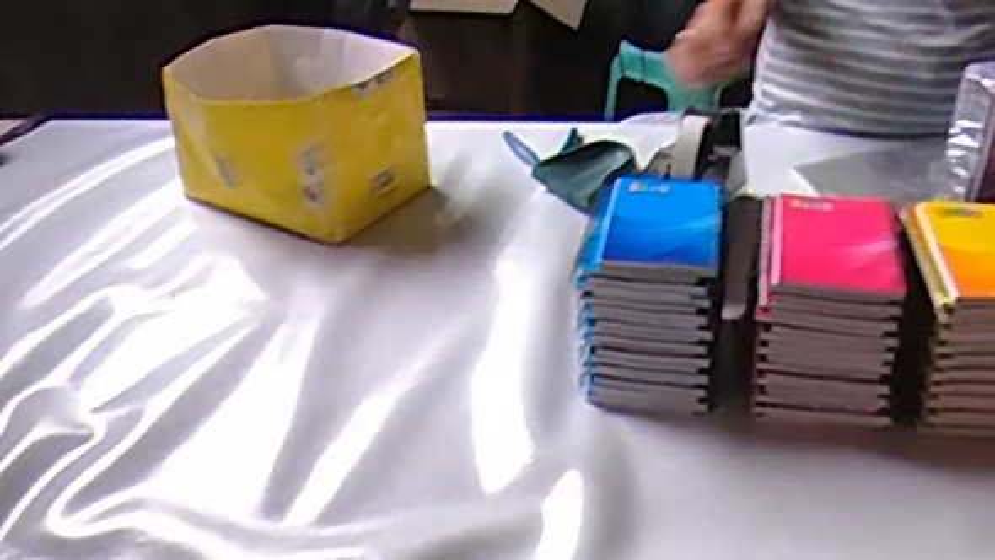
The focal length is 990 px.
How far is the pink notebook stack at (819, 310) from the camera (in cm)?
72.4
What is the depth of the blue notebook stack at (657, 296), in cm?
74.9
